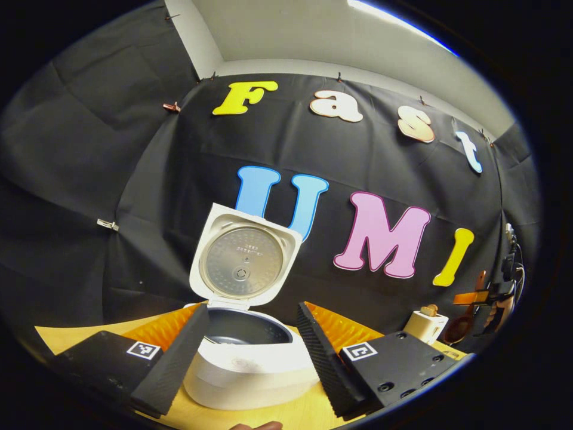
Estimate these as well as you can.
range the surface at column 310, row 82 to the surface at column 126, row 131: 93.3 cm
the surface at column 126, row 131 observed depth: 49.1 cm
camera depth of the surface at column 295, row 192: 67.3 cm
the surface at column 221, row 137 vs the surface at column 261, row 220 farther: The surface at column 221, row 137
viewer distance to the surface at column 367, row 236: 63.1 cm
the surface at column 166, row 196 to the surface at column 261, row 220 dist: 55.7 cm
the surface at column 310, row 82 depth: 78.9 cm
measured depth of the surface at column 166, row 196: 71.4 cm
